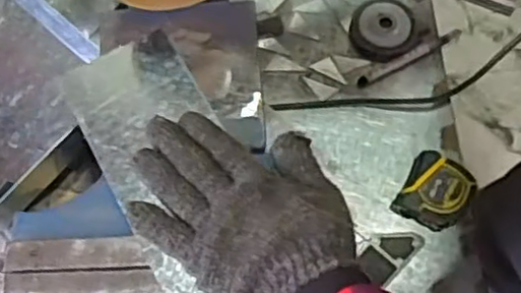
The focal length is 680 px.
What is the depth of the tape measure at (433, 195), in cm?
73.9
